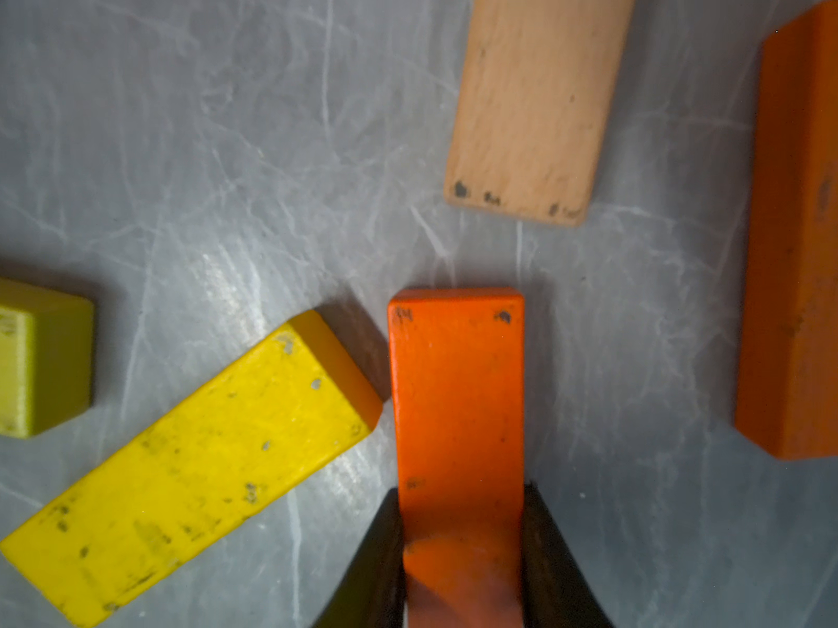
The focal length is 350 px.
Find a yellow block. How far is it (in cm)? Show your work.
Position in the image: (191, 468)
Opposite edges: (153, 424), (233, 529)
Apparent size = √((233 - 153)² + (529 - 424)²) = 132 px
Real size ≈ 2.9 cm
Distance = focal length · real size / apparent size = 350 · 2.9 / 132 = 7.7 cm
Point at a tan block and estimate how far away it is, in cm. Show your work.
Position in the image: (535, 109)
Opposite edges: (460, 90), (608, 114)
Apparent size = √((608 - 460)² + (114 - 90)²) = 150 px
Real size ≈ 2.9 cm
Distance = focal length · real size / apparent size = 350 · 2.9 / 150 = 6.8 cm
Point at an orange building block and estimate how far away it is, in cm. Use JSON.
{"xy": [457, 390], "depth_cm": 7.6}
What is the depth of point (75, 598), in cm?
8.5
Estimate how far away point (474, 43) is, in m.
0.066
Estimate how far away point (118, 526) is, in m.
0.082
